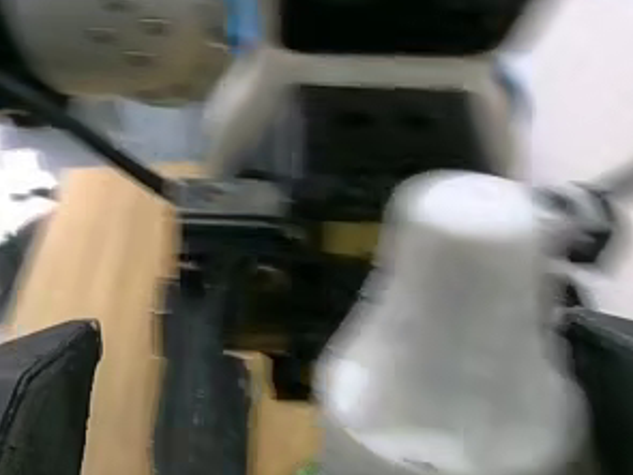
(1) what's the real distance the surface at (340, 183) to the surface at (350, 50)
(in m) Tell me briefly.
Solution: That's roughly 0.022 meters.
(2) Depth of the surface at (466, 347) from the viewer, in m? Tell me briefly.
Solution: 0.080 meters from the camera.
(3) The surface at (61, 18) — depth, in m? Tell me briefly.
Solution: Looks like 0.240 meters.
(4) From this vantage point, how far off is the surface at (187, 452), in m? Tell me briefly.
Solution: 0.113 meters, roughly.
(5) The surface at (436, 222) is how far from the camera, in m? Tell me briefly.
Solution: Roughly 0.078 meters from the viewpoint.
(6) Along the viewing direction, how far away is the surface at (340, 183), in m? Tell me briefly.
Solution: About 0.141 meters.
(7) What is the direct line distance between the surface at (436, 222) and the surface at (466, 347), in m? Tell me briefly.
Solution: Roughly 0.012 meters in a straight line.
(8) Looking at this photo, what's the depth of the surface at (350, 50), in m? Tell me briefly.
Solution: Its depth is about 0.139 meters.
